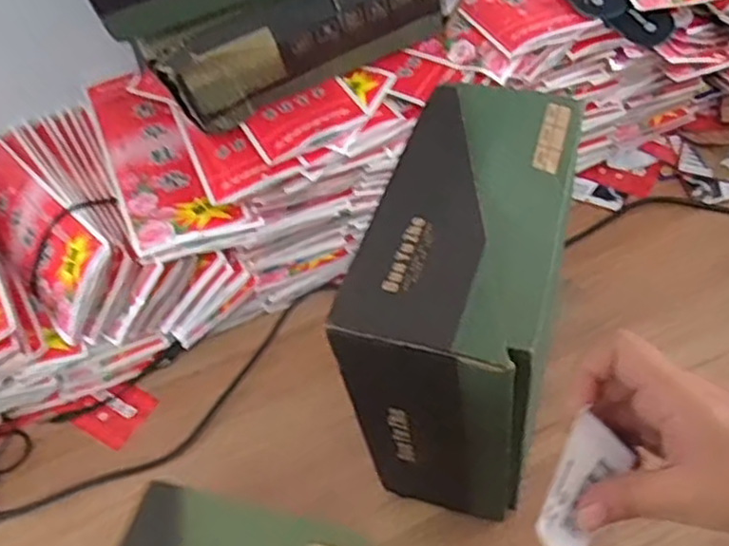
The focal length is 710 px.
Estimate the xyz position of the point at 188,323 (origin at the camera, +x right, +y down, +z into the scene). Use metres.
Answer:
(-0.201, 0.058, 0.836)

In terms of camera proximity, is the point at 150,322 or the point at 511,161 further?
the point at 150,322

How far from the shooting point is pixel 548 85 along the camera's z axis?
2.542 ft

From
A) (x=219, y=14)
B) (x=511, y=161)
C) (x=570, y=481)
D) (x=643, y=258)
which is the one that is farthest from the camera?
(x=643, y=258)

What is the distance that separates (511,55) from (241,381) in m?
0.471

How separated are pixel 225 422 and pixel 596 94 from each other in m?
0.568

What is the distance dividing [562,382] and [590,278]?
5.55 inches

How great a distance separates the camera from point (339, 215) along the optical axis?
0.816m

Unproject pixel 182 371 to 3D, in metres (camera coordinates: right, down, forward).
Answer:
(-0.212, 0.116, 0.851)

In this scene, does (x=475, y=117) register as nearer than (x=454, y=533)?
Yes

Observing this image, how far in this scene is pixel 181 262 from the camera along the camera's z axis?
77.3 cm

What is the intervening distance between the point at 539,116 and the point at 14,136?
0.657 metres

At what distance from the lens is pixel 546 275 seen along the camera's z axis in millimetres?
478

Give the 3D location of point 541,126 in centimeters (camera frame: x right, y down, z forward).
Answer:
(14.2, -11.8, 55.9)

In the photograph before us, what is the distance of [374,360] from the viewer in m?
0.491

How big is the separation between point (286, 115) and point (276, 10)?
0.116 metres

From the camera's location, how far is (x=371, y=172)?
775 millimetres

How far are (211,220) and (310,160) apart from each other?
123 millimetres

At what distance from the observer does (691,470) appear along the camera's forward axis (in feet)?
1.008

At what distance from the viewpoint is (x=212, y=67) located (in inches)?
27.13

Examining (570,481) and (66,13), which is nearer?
(570,481)

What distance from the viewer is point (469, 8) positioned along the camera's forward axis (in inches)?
31.28

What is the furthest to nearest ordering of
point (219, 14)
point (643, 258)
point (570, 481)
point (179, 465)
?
point (643, 258) → point (179, 465) → point (219, 14) → point (570, 481)
